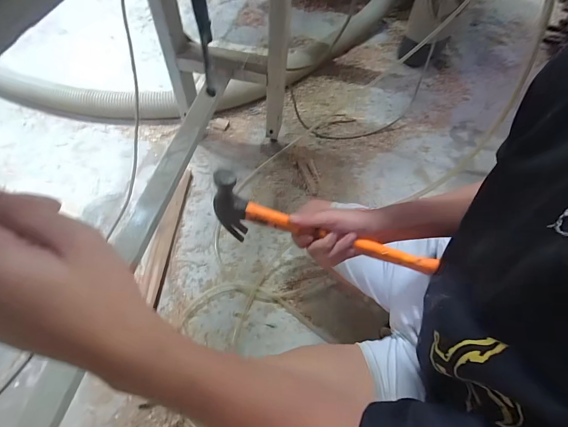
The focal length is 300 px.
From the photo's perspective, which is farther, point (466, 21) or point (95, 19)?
point (466, 21)

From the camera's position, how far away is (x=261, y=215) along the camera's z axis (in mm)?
422

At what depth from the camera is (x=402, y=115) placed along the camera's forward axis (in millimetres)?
1171

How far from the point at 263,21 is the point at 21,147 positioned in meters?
1.172

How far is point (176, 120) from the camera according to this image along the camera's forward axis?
1135 mm

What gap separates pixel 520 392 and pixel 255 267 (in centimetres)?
69.9

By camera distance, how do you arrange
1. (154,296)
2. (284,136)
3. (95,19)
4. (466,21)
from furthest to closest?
(466,21) → (95,19) → (284,136) → (154,296)

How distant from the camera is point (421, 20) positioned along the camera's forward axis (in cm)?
134.6

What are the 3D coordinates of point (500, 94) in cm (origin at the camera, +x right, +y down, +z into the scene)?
(89.0, -48.8, 124.3)

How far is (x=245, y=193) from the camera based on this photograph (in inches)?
38.08

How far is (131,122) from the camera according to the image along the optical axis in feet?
3.638

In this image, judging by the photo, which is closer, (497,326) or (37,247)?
(37,247)

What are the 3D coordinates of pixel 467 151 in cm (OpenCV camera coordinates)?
(66.6, -22.5, 110.0)

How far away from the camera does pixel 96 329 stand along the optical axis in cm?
17.9

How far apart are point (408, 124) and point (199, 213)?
0.844 metres

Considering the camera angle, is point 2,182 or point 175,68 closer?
point 175,68

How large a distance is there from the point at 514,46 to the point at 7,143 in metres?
2.193

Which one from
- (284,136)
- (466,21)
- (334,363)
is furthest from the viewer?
(466,21)

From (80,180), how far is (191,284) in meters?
0.535

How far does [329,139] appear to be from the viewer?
3.644 ft

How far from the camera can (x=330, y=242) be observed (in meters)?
0.404

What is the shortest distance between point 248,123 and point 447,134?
0.749m

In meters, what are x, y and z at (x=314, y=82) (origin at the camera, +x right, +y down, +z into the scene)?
(0.128, -0.542, 1.253)
